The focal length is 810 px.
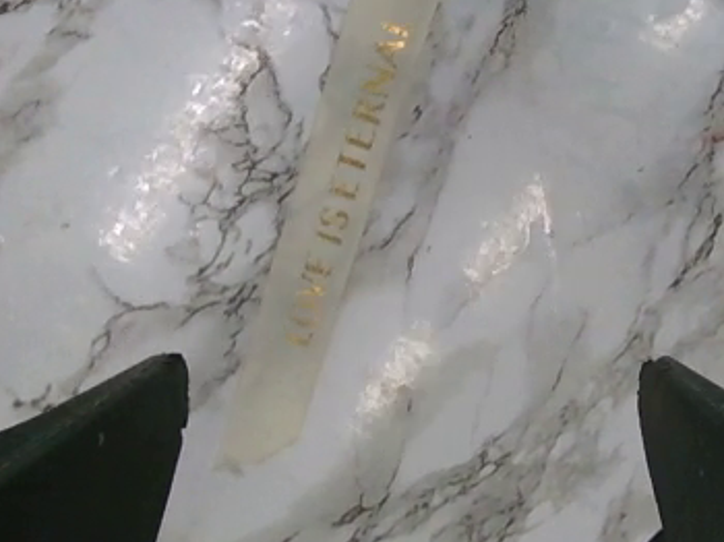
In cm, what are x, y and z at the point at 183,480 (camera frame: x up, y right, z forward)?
(-7.5, -6.4, 29.8)

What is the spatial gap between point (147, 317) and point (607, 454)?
17.1 centimetres

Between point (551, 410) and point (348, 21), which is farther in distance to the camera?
point (551, 410)

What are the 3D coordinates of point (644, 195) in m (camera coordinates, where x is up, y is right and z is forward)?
(0.026, 0.095, 0.266)

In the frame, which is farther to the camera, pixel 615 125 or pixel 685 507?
pixel 615 125

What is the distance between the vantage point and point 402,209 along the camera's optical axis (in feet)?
0.880

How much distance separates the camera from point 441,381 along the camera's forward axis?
286 millimetres

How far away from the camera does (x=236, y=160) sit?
26.4cm

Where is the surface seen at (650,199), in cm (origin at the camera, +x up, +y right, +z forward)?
(2.4, 9.8, 26.6)

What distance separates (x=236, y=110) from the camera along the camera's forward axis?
25.9 cm

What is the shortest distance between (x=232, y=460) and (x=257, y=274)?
71 mm

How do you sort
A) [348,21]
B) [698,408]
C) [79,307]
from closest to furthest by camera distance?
[698,408] < [348,21] < [79,307]

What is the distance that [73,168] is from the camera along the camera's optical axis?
265 mm

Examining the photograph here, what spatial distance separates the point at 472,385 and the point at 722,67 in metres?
0.137

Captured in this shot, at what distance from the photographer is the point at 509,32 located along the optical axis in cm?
25.1

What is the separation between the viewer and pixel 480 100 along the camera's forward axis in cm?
25.7

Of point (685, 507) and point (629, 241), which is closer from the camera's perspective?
point (685, 507)

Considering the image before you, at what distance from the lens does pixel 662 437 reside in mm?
130

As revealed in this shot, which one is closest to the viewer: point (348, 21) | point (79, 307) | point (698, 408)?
point (698, 408)

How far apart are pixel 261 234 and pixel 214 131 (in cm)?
3.6

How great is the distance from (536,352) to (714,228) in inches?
2.96

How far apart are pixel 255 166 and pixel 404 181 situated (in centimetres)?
4.8

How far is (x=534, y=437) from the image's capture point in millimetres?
292
